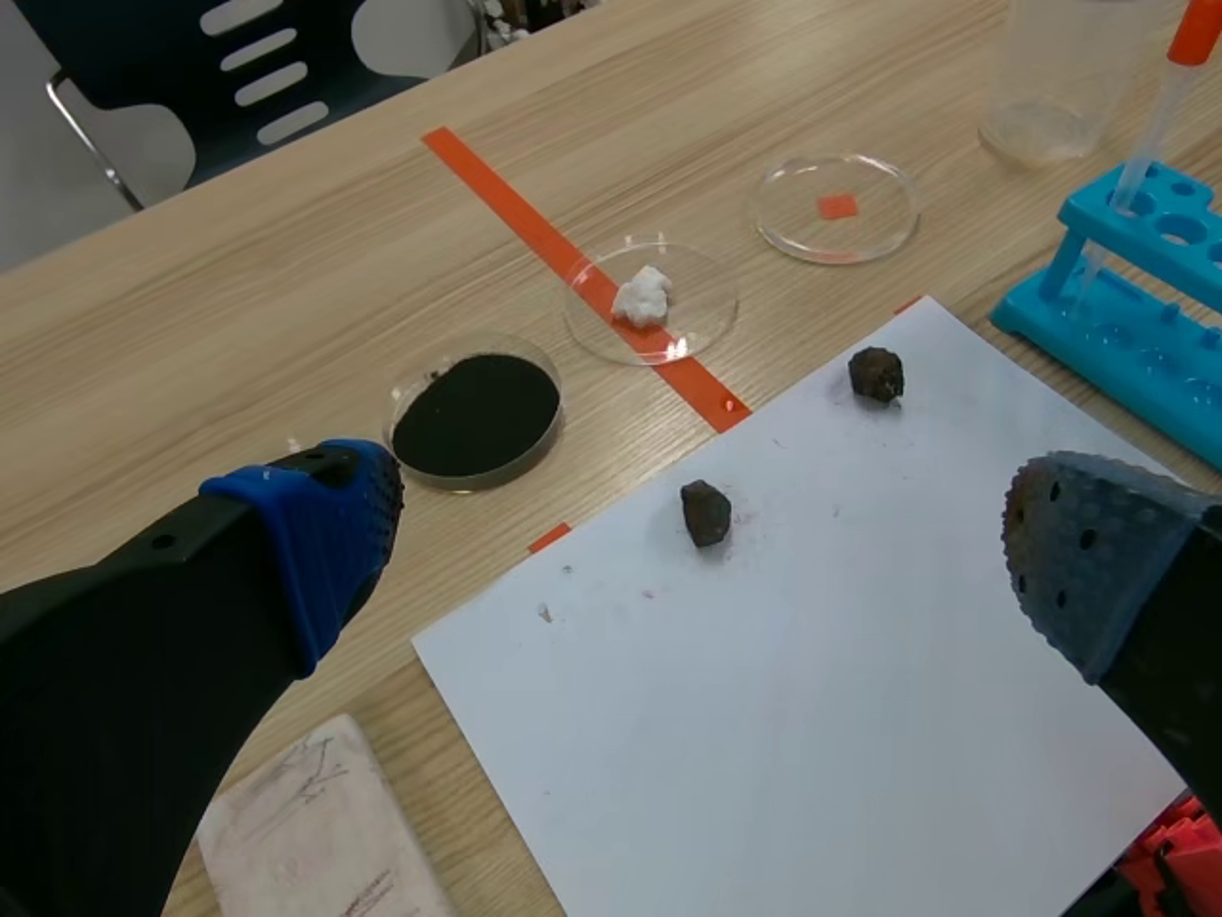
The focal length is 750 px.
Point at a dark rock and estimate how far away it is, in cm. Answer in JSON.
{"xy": [707, 511], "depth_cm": 30.8}
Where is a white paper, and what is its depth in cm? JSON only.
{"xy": [804, 669], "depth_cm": 28.5}
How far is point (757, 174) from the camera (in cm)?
45.4
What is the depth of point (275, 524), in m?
0.086
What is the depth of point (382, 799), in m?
0.259
